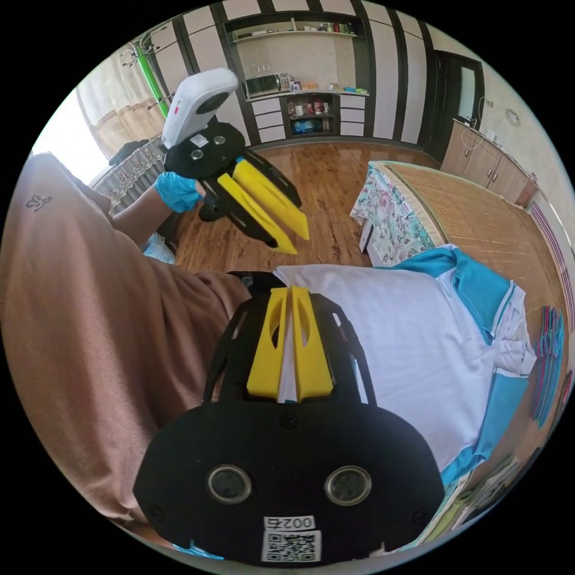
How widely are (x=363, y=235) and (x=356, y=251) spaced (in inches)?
5.38

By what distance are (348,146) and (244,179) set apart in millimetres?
3037

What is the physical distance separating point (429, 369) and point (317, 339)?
0.324 meters

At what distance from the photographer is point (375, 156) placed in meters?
1.781

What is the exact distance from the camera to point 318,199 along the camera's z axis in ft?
4.658

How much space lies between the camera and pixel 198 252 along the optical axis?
133.3 cm

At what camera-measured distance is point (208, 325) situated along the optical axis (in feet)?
0.596

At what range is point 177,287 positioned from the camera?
186 millimetres

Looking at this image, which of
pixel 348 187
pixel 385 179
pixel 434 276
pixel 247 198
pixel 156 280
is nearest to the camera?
pixel 247 198

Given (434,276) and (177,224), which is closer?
(434,276)

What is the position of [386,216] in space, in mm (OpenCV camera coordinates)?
(427, -325, 627)

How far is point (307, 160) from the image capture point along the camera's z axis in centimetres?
183.6

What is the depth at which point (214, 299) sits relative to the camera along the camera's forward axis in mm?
214

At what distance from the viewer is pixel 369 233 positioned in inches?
36.32

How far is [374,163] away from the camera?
0.608 m

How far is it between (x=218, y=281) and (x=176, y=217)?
197.5 cm

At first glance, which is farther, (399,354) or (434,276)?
(434,276)

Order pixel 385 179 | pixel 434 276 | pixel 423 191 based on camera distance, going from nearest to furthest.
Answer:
pixel 434 276, pixel 423 191, pixel 385 179

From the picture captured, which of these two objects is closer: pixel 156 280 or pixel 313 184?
pixel 156 280

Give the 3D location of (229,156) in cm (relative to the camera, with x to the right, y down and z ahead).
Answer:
(-5.4, -12.1, 11.7)

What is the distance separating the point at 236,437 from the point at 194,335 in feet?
0.482

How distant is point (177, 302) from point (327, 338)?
17.3cm

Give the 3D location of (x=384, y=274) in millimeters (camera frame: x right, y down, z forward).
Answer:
(180, -30, 285)
